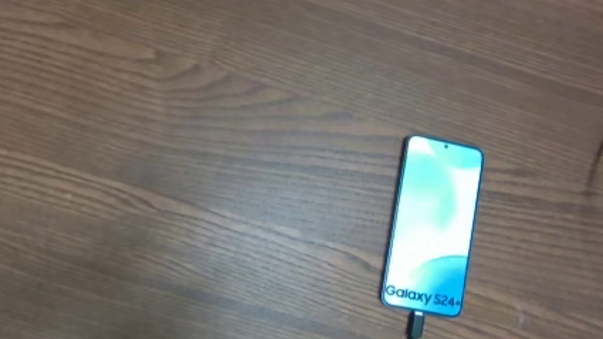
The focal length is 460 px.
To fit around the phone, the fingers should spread 3 in.
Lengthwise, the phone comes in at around 6 in.
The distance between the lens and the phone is 16 in.
